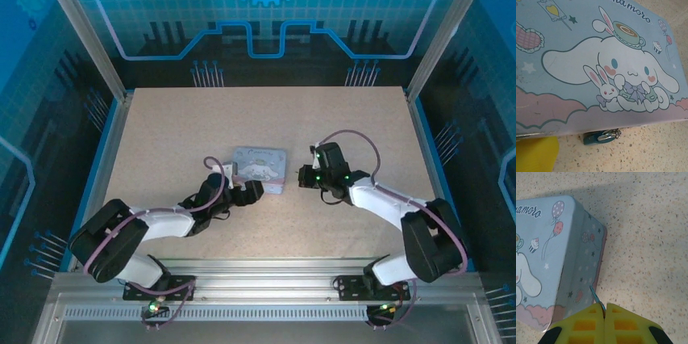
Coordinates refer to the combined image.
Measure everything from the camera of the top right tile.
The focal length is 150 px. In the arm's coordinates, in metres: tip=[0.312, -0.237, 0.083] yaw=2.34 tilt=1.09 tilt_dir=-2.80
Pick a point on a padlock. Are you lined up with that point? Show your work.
Padlock: at (600, 135)
Going straight down, the gripper lands at: (578, 148)
Gap right in the image ≈ 0.011 m
Gap up in the image ≈ 0.010 m
Image right, in the arm's axes = (cos(yaw), sin(yaw)) = (cos(2.34), sin(2.34)) = (-0.696, 0.718)
Image up, in the arm's axes = (-sin(yaw), cos(yaw)) = (-0.718, -0.696)
Move = gap right * image right + gap up * image up = 0.011 * (-0.696, 0.718) + 0.010 * (-0.718, -0.696) = (-0.015, 0.001) m
Goal = tip + move = (0.312, -0.237) + (-0.015, 0.001) = (0.297, -0.236) m
Length of the move = sqrt((-0.015)^2 + 0.001^2) = 0.015 m
Lined up (within 0.02 m)? 0.015 < 0.02, so yes
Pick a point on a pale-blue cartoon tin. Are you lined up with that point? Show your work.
Pale-blue cartoon tin: at (596, 59)
Going straight down, the gripper lands at: (578, 148)
Gap right in the image ≈ -0.026 m (measured in the arm's xy plane; from this camera angle, the point appears right of the landing spot)
Gap up in the image ≈ 0.050 m
Image right, in the arm's axes = (cos(yaw), sin(yaw)) = (cos(2.34), sin(2.34)) = (-0.696, 0.718)
Image up, in the arm's axes = (-sin(yaw), cos(yaw)) = (-0.718, -0.696)
Move = gap right * image right + gap up * image up = -0.026 * (-0.696, 0.718) + 0.050 * (-0.718, -0.696) = (-0.018, -0.053) m
Goal = tip + move = (0.312, -0.237) + (-0.018, -0.053) = (0.294, -0.290) m
Length of the move = sqrt((-0.018)^2 + (-0.053)^2) = 0.056 m
Lined up (within 0.02 m)? 0.056 >= 0.02, so no
